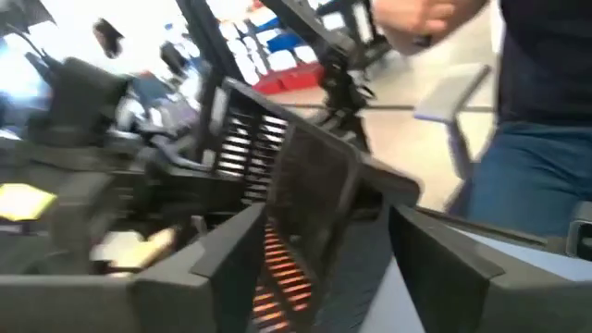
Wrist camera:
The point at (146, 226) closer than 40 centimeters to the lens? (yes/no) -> Yes
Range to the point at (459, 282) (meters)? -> Around 0.067 meters
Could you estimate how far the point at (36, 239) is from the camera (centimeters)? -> Around 14.0 centimeters
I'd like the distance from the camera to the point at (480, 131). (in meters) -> Around 1.388 meters
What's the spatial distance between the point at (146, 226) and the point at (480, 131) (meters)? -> Around 1.531 meters
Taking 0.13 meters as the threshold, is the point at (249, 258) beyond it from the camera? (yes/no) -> No
